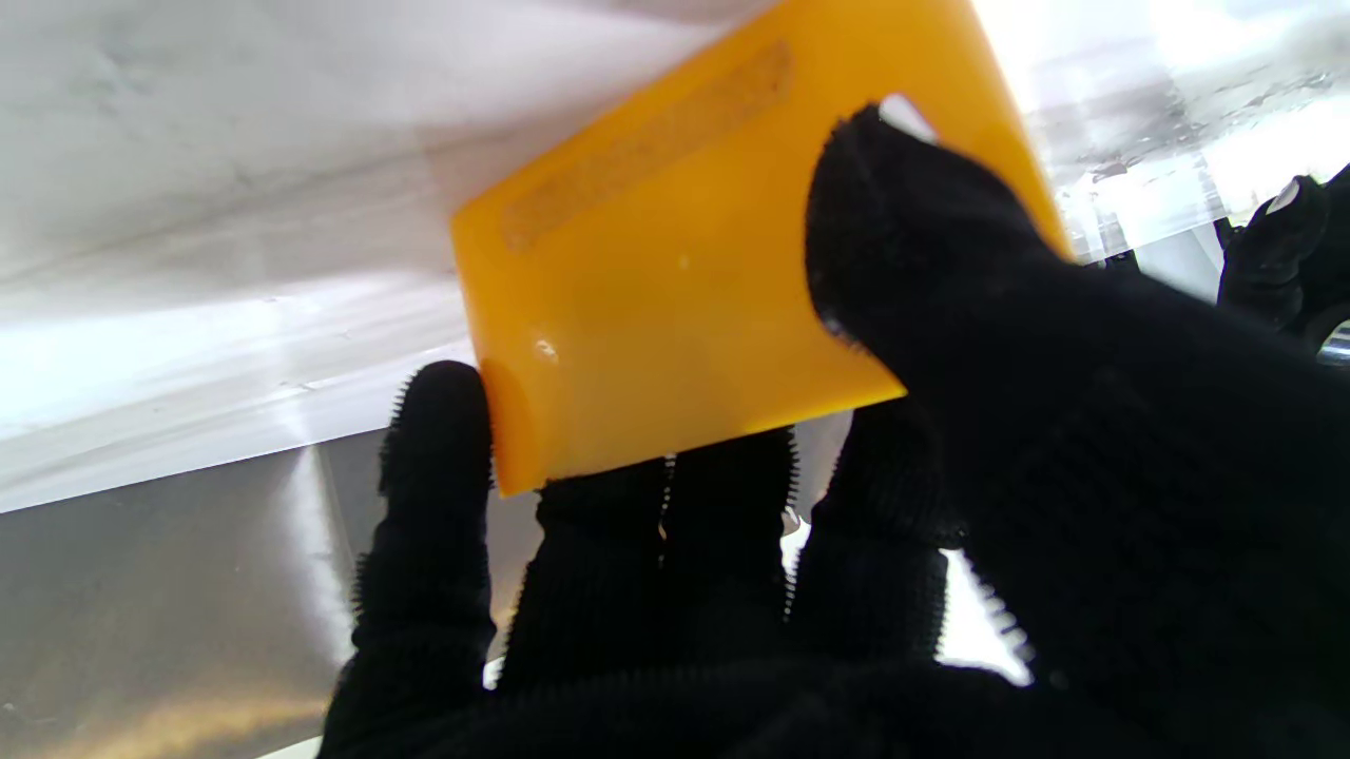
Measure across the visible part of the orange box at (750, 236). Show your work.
Real size ≈ 5.7 cm
Edge pixels: (704, 52), (797, 421)
Size in the image = √((797 - 704)² + (421 - 52)²) = 381 px
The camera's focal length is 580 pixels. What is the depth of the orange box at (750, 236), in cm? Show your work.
Distance from the camera = focal length × real size / size in the image = 580 × 5.7 / 381 = 8.7 cm
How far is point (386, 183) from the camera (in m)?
0.10
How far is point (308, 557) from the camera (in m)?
0.37
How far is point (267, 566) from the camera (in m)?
0.36
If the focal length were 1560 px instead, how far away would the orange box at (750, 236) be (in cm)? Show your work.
Distance from the camera = focal length × real size / size in the image = 1560 × 5.7 / 381 = 23.3 cm
